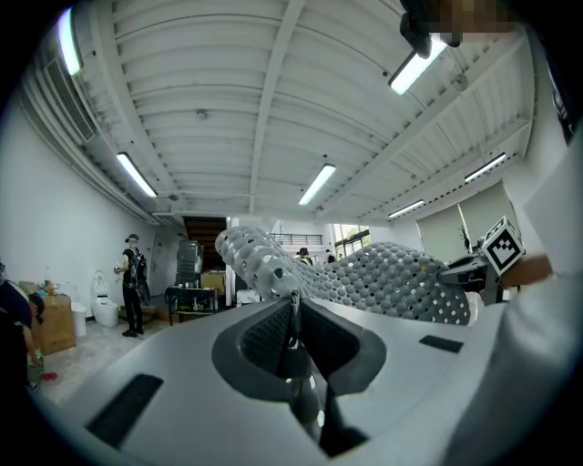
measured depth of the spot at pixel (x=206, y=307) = 9 feet
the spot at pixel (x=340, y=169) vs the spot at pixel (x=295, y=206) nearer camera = the spot at pixel (x=340, y=169)
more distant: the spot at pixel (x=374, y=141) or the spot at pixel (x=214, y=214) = the spot at pixel (x=214, y=214)
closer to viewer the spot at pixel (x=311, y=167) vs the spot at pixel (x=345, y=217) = the spot at pixel (x=311, y=167)
